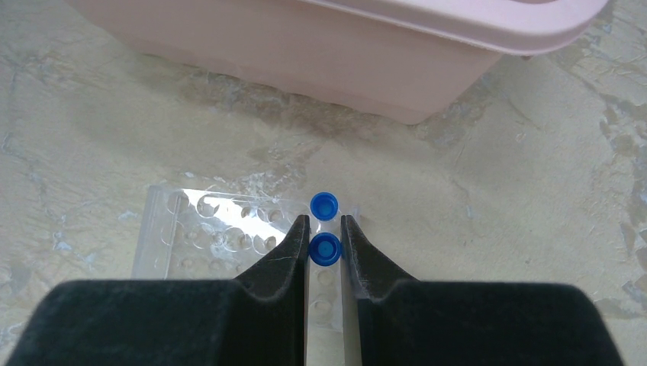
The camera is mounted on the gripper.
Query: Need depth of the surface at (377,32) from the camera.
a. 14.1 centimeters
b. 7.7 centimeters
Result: a
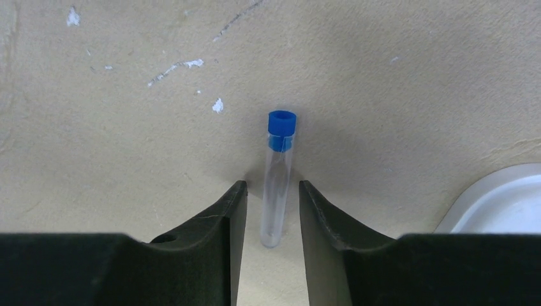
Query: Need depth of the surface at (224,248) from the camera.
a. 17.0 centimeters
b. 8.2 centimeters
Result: b
